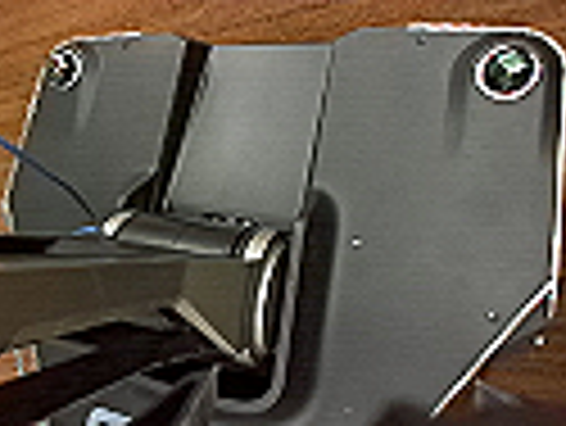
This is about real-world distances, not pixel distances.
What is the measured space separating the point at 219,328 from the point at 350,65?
11.99 inches

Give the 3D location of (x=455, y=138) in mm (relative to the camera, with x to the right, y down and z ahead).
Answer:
(172, -75, 408)

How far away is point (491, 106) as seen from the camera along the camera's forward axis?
0.40 metres

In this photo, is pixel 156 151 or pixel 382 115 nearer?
pixel 382 115

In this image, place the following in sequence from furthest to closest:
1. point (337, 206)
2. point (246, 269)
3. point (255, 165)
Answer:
point (255, 165) → point (337, 206) → point (246, 269)

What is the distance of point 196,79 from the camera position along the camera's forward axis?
1.747 feet

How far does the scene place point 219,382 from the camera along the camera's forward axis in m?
0.41

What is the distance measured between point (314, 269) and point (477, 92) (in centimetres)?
24.1

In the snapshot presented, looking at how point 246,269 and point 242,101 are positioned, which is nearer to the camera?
point 246,269

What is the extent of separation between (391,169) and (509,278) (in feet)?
0.49

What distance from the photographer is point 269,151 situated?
482mm

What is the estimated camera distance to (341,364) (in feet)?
1.29

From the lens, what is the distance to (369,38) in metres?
0.44

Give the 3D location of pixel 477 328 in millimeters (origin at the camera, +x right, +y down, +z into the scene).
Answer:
(181, 108, 380)

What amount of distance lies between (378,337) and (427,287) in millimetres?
68

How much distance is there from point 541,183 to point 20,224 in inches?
24.25

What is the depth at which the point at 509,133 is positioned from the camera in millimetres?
394

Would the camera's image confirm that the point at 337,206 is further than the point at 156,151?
No

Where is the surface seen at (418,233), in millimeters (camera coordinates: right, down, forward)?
(134, 20, 403)

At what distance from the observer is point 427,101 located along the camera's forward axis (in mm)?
421

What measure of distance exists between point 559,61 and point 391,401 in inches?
14.32

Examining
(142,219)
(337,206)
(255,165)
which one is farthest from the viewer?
(255,165)

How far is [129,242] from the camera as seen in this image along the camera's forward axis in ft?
1.16
